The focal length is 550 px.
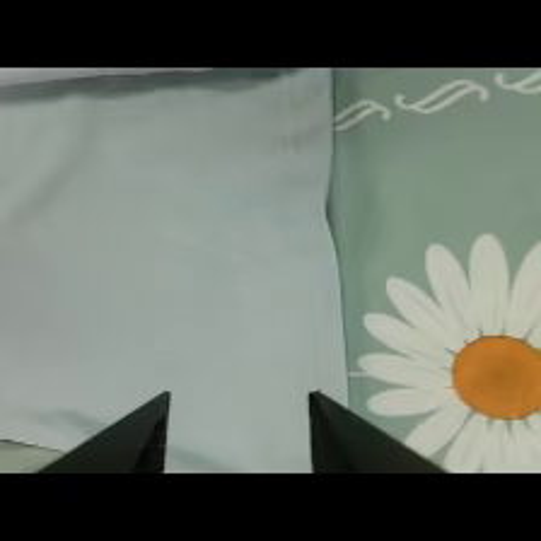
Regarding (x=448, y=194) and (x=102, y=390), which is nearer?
(x=448, y=194)

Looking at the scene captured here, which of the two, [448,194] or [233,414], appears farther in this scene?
[233,414]

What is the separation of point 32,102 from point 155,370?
167 mm

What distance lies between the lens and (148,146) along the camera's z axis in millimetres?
281

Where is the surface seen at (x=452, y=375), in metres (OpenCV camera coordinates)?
(0.098, 0.034, 0.249)

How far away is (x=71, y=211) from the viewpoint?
323 millimetres

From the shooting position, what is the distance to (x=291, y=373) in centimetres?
28.9

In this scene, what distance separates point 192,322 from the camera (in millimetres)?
308

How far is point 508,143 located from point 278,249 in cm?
10.6

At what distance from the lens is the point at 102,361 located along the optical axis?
35.1cm

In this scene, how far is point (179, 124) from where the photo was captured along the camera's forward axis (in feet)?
0.88

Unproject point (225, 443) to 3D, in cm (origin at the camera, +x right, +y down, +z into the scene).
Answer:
(-0.5, 8.4, 32.5)

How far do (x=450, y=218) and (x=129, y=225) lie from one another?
16.7cm

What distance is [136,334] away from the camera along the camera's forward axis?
330 mm

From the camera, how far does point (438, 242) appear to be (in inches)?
9.13

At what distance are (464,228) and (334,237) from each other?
0.06 metres

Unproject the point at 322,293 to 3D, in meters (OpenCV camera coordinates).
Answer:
(0.042, -0.003, 0.265)

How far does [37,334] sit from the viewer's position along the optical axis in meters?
0.37

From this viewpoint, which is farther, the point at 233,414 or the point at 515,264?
the point at 233,414

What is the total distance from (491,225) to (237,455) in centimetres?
18.8

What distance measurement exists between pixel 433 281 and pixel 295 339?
0.07 m
